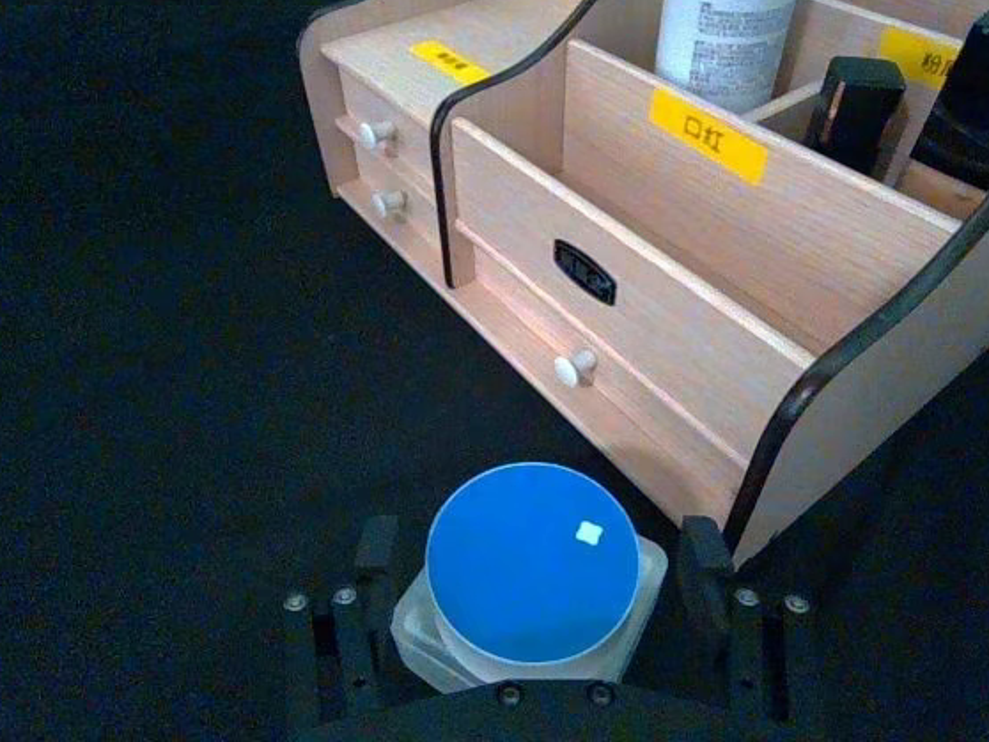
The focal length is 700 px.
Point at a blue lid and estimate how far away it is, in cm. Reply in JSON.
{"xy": [534, 548], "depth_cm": 17.2}
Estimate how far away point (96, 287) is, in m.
0.33
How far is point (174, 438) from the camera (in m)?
0.27
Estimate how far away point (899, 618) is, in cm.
21.2
